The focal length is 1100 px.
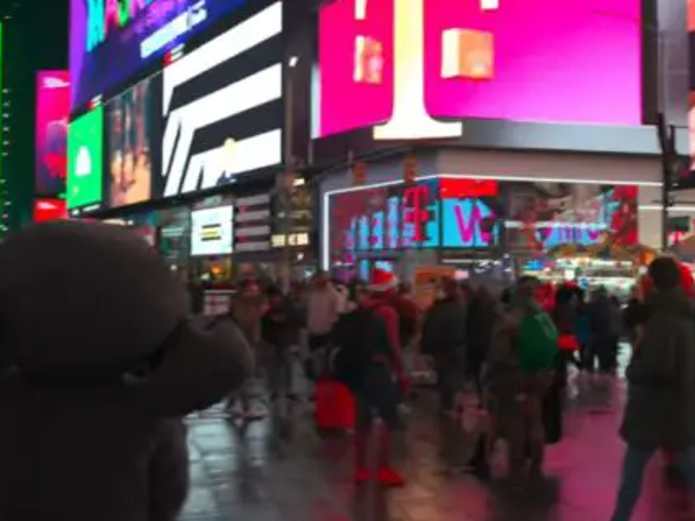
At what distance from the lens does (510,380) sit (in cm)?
949

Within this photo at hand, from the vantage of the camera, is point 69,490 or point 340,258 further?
point 340,258

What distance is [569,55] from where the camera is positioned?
3286 cm

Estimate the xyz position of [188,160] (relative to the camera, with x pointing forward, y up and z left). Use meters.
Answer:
(53.29, 4.73, 7.35)

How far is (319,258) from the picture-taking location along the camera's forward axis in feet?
130

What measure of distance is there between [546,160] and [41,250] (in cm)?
3098

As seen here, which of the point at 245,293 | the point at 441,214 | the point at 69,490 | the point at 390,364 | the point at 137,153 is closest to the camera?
the point at 69,490

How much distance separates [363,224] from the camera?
117 ft

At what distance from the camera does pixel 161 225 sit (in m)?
61.4

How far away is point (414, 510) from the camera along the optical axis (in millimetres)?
8146

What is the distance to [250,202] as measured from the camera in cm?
4689

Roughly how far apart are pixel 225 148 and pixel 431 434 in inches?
1439

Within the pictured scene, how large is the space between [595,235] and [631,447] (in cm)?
2672

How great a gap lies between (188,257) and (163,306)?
52408 millimetres

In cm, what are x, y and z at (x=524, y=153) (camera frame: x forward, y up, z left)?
(3256, 321, -532)

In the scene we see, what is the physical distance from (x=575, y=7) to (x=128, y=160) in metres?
37.5

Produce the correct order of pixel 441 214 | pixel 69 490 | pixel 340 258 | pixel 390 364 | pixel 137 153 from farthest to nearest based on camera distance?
pixel 137 153 → pixel 340 258 → pixel 441 214 → pixel 390 364 → pixel 69 490

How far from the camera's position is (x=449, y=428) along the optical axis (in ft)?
42.0

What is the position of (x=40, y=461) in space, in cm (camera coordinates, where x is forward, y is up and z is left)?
(255, -44, 66)

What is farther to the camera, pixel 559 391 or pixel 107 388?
pixel 559 391

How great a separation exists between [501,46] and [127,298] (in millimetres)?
30848

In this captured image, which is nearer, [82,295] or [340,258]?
[82,295]

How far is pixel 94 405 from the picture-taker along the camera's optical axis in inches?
102
